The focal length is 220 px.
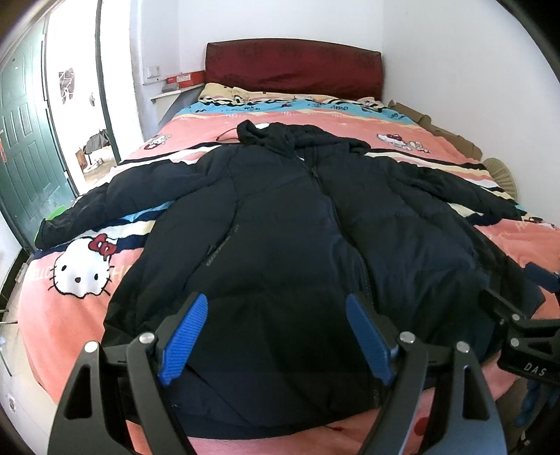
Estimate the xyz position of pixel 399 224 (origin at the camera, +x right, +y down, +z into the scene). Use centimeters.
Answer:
(15.4, -1.5, 23.8)

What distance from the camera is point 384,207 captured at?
27.3cm

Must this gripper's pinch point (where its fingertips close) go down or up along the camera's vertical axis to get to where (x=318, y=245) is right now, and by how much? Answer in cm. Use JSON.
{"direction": "up", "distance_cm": 2.6}

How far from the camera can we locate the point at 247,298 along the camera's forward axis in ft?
0.56

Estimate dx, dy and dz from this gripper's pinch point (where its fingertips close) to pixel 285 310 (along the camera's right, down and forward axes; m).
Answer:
(0.007, 0.023, 0.033)

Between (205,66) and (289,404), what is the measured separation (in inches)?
76.35

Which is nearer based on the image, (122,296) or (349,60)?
(122,296)

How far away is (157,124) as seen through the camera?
3.992 ft

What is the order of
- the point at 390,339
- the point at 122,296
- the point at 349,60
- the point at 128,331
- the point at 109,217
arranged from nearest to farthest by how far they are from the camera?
the point at 390,339 < the point at 128,331 < the point at 122,296 < the point at 109,217 < the point at 349,60

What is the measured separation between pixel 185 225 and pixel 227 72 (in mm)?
1658

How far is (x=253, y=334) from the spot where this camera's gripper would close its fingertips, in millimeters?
47

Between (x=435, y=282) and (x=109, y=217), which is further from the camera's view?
(x=109, y=217)

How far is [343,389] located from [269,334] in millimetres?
73

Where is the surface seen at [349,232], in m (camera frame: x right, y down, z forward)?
(0.088, -0.004, 0.249)

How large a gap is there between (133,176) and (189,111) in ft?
3.27

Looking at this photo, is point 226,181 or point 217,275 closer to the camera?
point 217,275

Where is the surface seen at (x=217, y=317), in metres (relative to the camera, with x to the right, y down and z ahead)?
(-0.047, 0.064, 0.158)

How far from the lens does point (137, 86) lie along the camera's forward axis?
88.1cm

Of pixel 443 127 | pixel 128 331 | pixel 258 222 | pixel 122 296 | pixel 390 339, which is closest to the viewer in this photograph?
pixel 390 339

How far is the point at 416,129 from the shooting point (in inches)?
36.89

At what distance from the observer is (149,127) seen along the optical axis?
1.13 metres

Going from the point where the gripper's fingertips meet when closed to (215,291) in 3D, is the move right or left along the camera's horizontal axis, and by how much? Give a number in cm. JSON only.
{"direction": "left", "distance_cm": 5.2}

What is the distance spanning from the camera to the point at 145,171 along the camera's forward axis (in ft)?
1.20

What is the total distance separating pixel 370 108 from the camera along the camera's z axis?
3.860 feet

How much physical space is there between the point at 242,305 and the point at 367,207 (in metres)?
0.22

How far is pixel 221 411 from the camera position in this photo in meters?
0.11

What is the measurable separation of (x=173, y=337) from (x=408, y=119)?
152.6cm
